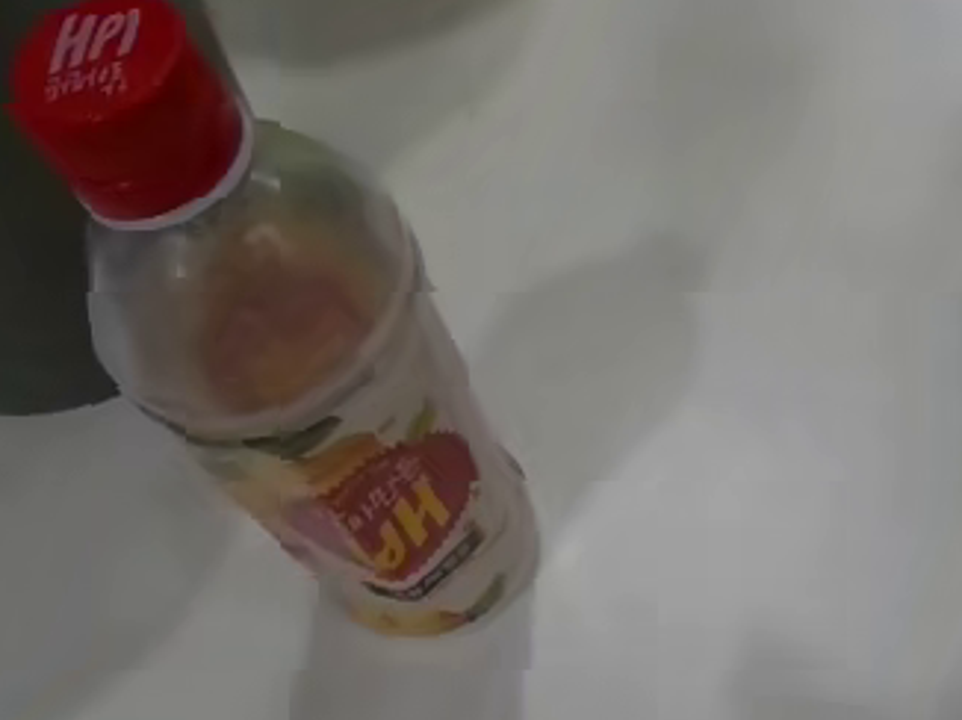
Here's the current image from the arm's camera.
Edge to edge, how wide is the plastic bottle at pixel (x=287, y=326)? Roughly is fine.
62 millimeters
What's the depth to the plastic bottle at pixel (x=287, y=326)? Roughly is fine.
218 millimeters
